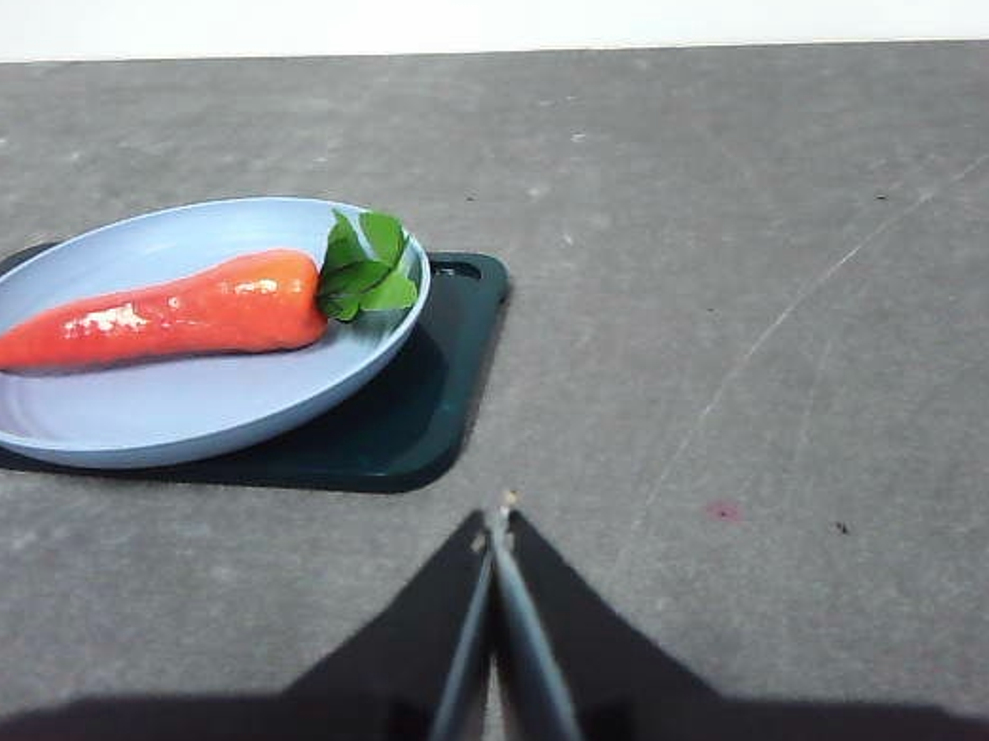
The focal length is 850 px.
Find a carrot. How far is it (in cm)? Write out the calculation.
Position in the image: (258, 302)
Endpoints: (53, 369), (401, 252)
Size in the image = √((401 − 53)² + (369 − 252)²) = 367 px
True size ≈ 14.9 cm
Depth = focal length × true size ÷ size in the image = 850 × 14.9 ÷ 367 = 34.5 cm
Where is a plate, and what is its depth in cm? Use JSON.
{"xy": [186, 408], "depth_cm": 33.6}
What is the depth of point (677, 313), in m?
0.381
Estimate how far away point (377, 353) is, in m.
0.316
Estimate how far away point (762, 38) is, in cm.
68.2
